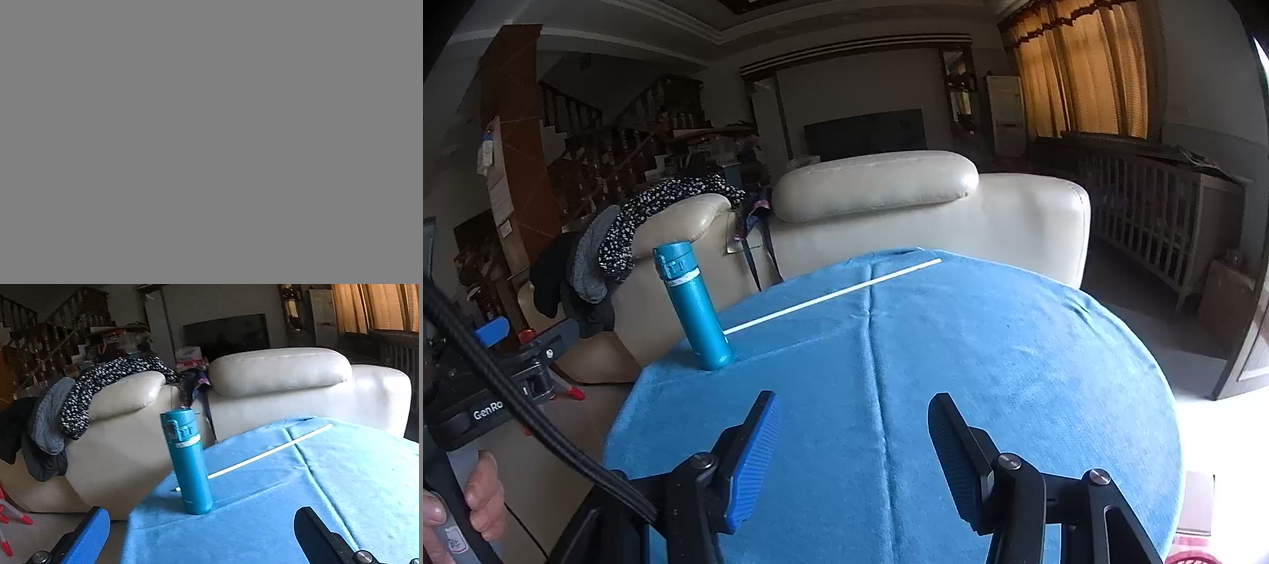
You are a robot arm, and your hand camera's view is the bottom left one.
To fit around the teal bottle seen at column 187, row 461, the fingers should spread 6.0 cm.
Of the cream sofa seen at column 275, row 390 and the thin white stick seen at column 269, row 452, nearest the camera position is the thin white stick.
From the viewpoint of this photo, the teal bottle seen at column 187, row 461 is 41.8 cm away.
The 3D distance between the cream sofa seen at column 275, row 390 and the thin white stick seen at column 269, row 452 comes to 23.4 cm.
